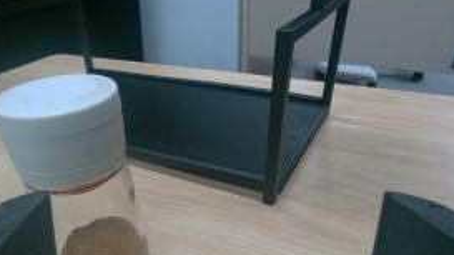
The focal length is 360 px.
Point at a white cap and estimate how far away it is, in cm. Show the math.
Location: (57, 112)
Edge pixels: (5, 145), (121, 116)
Apparent size = √((121 - 5)² + (145 - 116)²) = 120 px
Physical size ≈ 5.6 cm
Distance = focal length × physical size / apparent size = 360 × 5.6 / 120 = 16.8 cm
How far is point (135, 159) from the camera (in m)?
0.433
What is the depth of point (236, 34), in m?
1.826
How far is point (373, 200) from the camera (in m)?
0.331
